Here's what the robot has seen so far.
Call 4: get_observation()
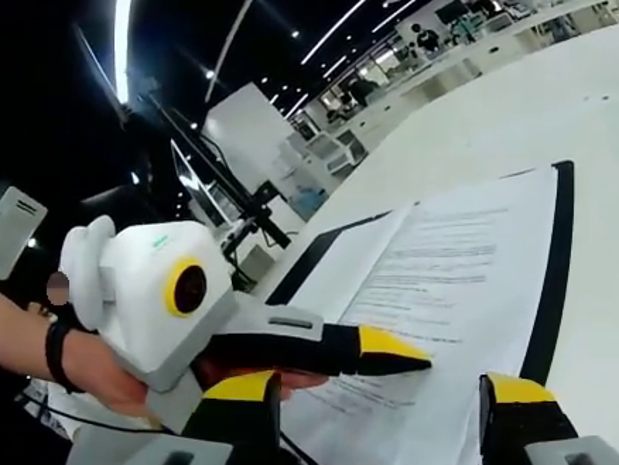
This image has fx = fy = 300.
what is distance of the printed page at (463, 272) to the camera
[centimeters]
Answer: It's 20 cm away.
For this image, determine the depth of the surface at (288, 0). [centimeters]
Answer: The depth is 345 cm.
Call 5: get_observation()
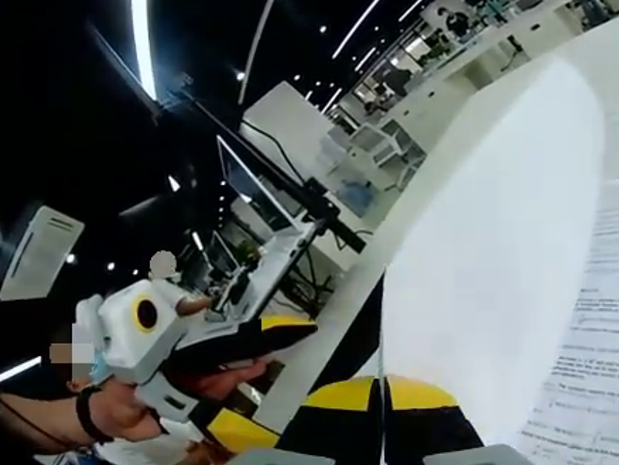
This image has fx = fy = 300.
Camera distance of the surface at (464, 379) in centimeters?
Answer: Its depth is about 19 cm.
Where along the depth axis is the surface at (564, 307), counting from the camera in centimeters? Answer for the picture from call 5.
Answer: Somewhere near 15 cm.
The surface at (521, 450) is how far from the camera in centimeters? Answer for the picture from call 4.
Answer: It's 5 cm away.
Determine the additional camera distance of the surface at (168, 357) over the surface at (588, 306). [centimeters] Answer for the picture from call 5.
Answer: 10 cm farther.
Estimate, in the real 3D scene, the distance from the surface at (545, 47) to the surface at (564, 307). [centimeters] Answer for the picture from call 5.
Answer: They're about 224 cm apart.
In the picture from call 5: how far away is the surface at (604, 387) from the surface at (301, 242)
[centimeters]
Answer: Approximately 48 cm.
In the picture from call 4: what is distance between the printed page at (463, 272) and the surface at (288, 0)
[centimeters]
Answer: Best guess: 477 cm.
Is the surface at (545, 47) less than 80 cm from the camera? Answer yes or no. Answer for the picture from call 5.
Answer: no
